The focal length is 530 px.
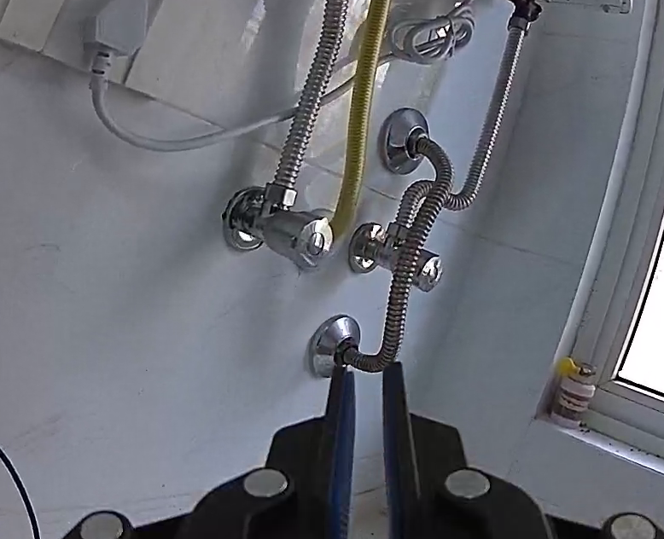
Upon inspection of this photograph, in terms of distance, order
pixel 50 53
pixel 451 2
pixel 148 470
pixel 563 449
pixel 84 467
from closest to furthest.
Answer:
pixel 50 53 → pixel 84 467 → pixel 148 470 → pixel 451 2 → pixel 563 449

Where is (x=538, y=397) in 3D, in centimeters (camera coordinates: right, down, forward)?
(24.5, 15.4, 58.0)

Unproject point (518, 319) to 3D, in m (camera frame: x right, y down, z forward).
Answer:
(0.226, 0.062, 0.609)

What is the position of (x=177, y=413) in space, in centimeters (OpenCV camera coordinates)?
(-12.2, 11.3, 39.1)

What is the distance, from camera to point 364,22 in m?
0.374

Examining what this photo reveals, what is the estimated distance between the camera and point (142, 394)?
0.361 m

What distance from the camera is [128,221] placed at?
31.6 centimetres

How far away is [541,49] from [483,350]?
0.413m

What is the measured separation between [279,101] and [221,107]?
1.98 inches

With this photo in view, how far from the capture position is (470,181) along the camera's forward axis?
1.594 ft

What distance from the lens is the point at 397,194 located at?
49.6 cm

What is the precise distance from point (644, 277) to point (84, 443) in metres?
0.637

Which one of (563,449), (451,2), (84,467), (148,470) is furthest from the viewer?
(563,449)

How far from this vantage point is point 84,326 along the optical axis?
31.4 centimetres

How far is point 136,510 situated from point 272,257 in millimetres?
243

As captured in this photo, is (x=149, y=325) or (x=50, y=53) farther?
(x=149, y=325)

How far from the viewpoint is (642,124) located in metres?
0.586

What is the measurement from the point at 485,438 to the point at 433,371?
4.47 inches

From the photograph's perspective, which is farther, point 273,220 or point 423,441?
point 273,220

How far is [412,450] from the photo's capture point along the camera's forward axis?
9.0cm

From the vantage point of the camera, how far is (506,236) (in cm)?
63.3

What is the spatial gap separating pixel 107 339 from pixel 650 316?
626mm

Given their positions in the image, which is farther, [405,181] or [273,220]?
[405,181]
